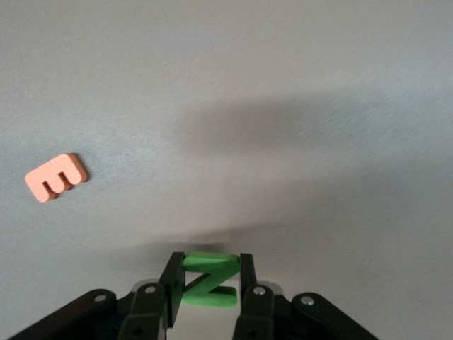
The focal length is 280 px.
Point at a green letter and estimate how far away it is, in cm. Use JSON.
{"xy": [207, 280], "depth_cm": 15.2}
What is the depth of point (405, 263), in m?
0.184
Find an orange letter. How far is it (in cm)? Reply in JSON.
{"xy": [56, 178], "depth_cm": 16.5}
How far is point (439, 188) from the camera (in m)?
0.178
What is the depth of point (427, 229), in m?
0.181
